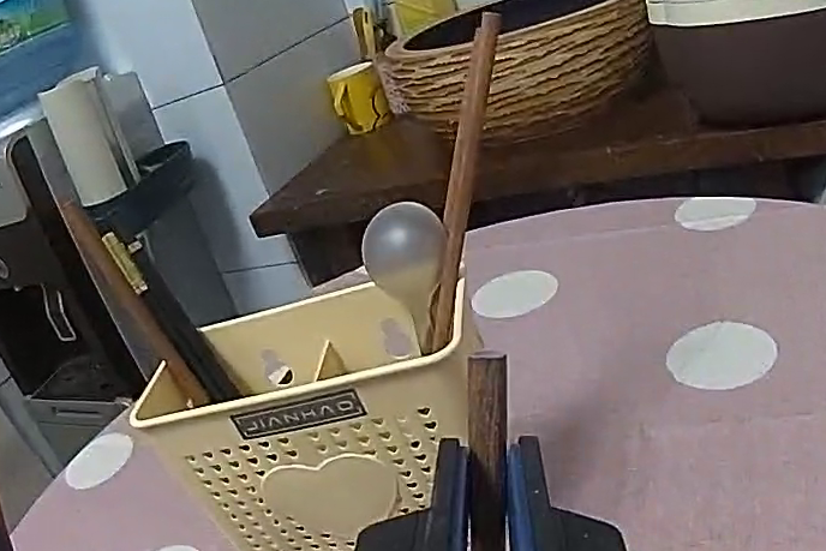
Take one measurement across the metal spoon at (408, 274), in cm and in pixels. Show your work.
Actual span ~ 3.1 cm
Edges: (364, 266), (436, 279)
Span in pixels = sqrt((436 - 364)**2 + (279 - 266)**2) = 73 px
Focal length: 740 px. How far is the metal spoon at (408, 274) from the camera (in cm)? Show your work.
Depth = focal length * actual span / span in pixels = 740 * 3.1 / 73 = 31.4 cm
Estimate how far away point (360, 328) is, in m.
0.325
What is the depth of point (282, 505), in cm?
28.9
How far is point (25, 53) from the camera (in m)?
0.860
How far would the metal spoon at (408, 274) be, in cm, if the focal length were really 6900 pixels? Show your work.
Depth = focal length * actual span / span in pixels = 6900 * 3.1 / 73 = 293.0 cm
